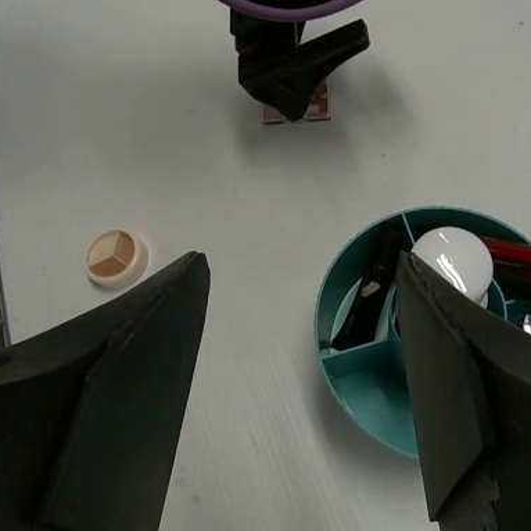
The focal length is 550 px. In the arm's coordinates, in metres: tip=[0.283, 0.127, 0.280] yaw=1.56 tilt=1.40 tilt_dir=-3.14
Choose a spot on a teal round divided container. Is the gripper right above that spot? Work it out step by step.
Teal round divided container: pixel (362, 375)
Spot straight below the gripper: (342, 399)
Offset right in the image: about 0.013 m
Offset up in the image: about 0.020 m
Image right, in the arm's axes = (cos(yaw), sin(yaw)) = (cos(1.56), sin(1.56)) = (0.011, 1.000)
Image up, in the arm's axes = (-sin(yaw), cos(yaw)) = (-1.000, 0.011)
Move = offset right * image right + offset up * image up = 0.013 * (0.011, 1.000) + 0.020 * (-1.000, 0.011) = (-0.020, 0.013) m
Target = tip + move = (0.283, 0.127) + (-0.020, 0.013) = (0.263, 0.140) m
Length of the move = sqrt((-0.020)^2 + 0.013^2) = 0.024 m
Lined up (within 0.02 m)? 0.024 >= 0.02, so no
